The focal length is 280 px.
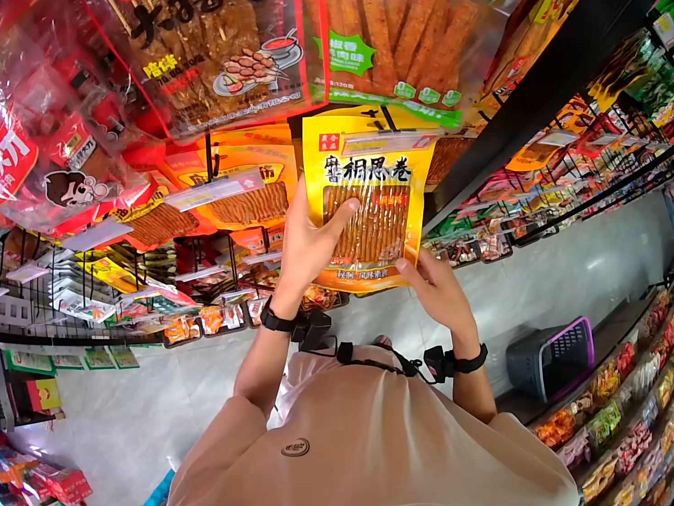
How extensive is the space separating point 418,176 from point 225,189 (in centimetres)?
24.8

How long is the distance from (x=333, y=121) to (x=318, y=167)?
0.198ft

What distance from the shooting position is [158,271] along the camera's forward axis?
0.608 metres

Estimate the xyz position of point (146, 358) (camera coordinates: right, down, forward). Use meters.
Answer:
(-1.293, 0.717, 1.468)

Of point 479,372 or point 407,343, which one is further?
point 407,343

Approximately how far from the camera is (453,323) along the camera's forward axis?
0.374 metres

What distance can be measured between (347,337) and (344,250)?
1.491 m

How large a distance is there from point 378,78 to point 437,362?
0.389m

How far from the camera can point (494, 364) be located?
1554mm

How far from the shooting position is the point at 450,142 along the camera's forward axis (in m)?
0.411

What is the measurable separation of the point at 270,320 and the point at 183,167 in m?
0.235

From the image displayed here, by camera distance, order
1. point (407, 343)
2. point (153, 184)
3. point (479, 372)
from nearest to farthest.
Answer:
point (153, 184) → point (479, 372) → point (407, 343)

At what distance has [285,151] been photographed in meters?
0.306

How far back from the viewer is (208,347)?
4.844 feet

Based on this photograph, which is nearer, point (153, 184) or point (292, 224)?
point (153, 184)

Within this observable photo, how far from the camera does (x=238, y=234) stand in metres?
0.575

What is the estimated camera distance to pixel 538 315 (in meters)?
1.669

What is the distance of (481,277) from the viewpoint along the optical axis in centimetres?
181.1

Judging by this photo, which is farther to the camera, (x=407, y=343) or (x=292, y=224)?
(x=407, y=343)

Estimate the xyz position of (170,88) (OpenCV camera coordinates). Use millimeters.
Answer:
(-131, -128, 162)

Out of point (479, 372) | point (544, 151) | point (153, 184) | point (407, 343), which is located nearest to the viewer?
point (153, 184)

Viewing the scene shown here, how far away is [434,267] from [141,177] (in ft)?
1.257

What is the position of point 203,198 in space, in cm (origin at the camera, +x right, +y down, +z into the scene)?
(-13.9, -5.6, 26.3)
